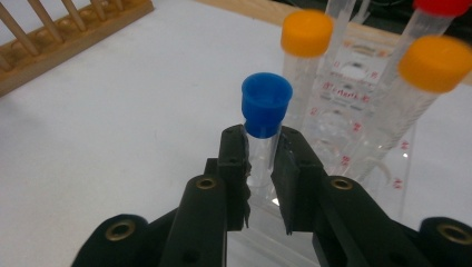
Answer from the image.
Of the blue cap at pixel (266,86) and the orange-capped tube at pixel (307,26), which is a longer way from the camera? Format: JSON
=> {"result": "orange-capped tube"}
